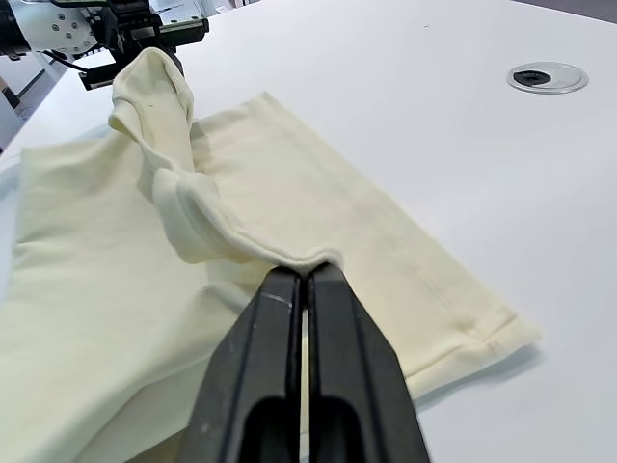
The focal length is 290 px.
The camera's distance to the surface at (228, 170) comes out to 251 millimeters.
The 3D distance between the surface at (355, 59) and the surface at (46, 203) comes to 356 millimeters.
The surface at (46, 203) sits 261 millimeters from the camera.
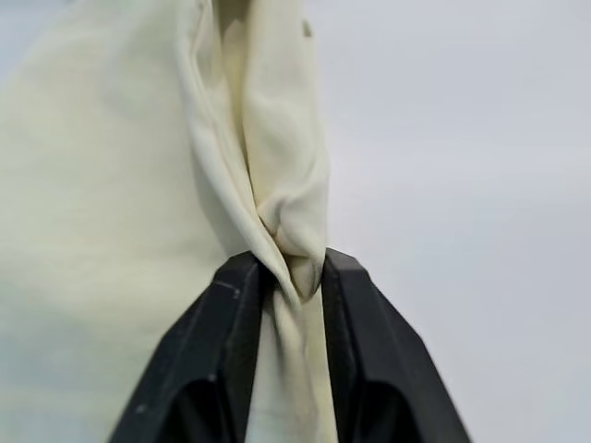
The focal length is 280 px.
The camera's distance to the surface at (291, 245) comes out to 86 millimeters.
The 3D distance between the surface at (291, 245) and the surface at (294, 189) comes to 18 millimeters.
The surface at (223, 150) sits 97 millimeters from the camera.
